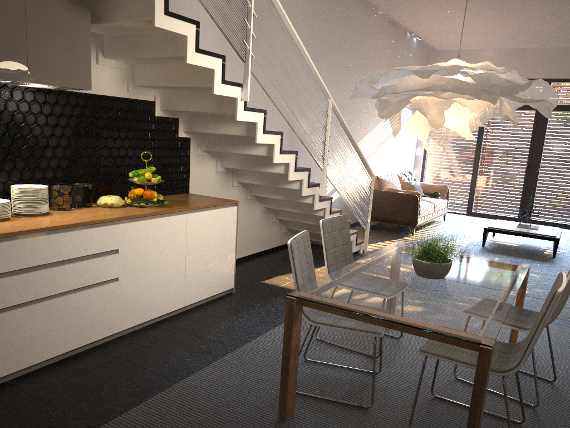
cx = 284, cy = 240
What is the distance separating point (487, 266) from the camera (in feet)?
11.2

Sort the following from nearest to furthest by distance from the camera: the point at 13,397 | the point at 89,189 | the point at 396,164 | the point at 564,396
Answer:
the point at 13,397
the point at 564,396
the point at 89,189
the point at 396,164

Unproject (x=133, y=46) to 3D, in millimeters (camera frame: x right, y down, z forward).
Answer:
(-1097, -1405, 3563)

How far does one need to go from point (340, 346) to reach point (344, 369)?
35 centimetres

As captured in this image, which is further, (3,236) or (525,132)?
(525,132)

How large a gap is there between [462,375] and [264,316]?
1.63 meters

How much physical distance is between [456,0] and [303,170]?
12.4ft

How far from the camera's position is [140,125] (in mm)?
4152

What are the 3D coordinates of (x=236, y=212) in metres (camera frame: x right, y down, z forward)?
(-0.44, -0.27, 4.53)

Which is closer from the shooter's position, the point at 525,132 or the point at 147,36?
the point at 147,36

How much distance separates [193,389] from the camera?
9.58 ft

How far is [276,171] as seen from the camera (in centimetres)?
481

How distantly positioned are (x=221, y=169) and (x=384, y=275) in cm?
270

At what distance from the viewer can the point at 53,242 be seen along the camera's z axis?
296 centimetres

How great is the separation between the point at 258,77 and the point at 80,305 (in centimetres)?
216

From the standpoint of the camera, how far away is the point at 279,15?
13.1 ft

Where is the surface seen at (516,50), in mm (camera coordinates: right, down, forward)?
(4644, -3814, 9896)

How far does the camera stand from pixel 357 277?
9.59 ft

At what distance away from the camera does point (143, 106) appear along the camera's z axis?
415cm

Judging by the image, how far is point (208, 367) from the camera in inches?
126

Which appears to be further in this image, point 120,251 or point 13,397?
point 120,251

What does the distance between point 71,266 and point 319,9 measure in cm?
493

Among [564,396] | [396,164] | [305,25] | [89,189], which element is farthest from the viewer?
[396,164]
